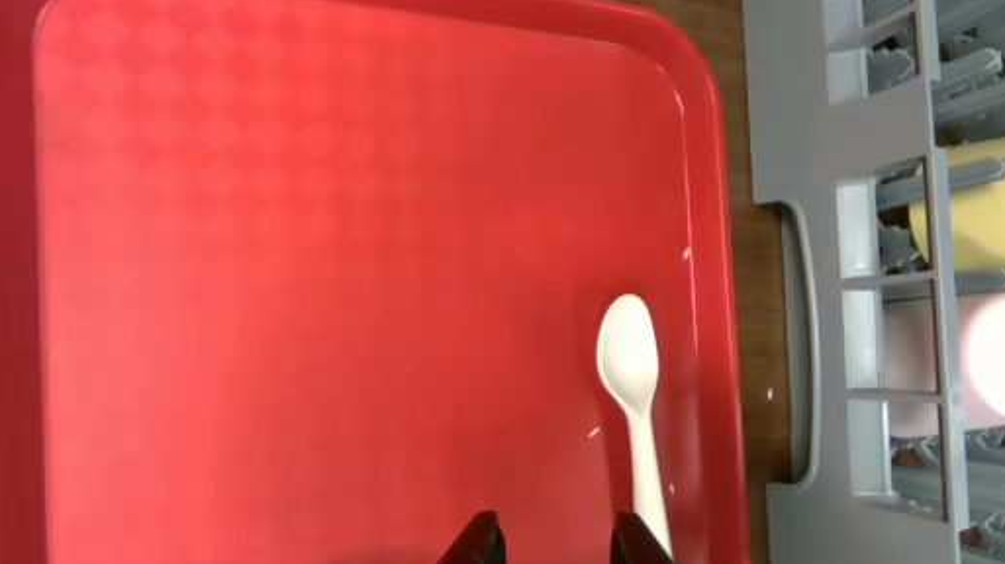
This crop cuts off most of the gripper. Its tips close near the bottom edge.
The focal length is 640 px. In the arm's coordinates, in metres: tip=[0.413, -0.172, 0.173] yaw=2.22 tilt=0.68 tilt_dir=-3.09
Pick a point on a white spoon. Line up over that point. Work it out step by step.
White spoon: at (625, 337)
Where the gripper would land: (380, 437)
Error right in the picture ≈ 0.108 m
Error up in the picture ≈ 0.043 m
Picture right, in the arm's axes = (cos(yaw), sin(yaw)) = (cos(2.22), sin(2.22)) = (-0.605, 0.797)
Picture up, in the arm's axes = (-sin(yaw), cos(yaw)) = (-0.797, -0.605)
Move = error right · picture right + error up · picture up = 0.108 · (-0.605, 0.797) + 0.043 · (-0.797, -0.605) = (-0.100, 0.060) m
Target = tip + move = (0.413, -0.172) + (-0.100, 0.060) = (0.313, -0.112) m
Distance to move = √((-0.100)² + 0.060²) = 0.117 m
Lined up already (within 0.02 m)? 0.117 ≥ 0.02, so no
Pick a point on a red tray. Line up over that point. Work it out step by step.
Red tray: at (337, 173)
Where the gripper would land: (380, 437)
Error right in the picture ≈ -0.020 m
Error up in the picture ≈ 0.106 m
Picture right, in the arm's axes = (cos(yaw), sin(yaw)) = (cos(2.22), sin(2.22)) = (-0.605, 0.797)
Picture up, in the arm's axes = (-sin(yaw), cos(yaw)) = (-0.797, -0.605)
Move = error right · picture right + error up · picture up = -0.020 · (-0.605, 0.797) + 0.106 · (-0.797, -0.605) = (-0.072, -0.080) m
Target = tip + move = (0.413, -0.172) + (-0.072, -0.080) = (0.341, -0.252) m
Distance to move = √((-0.072)² + (-0.080)²) = 0.108 m
Lined up already (within 0.02 m)? 0.108 ≥ 0.02, so no
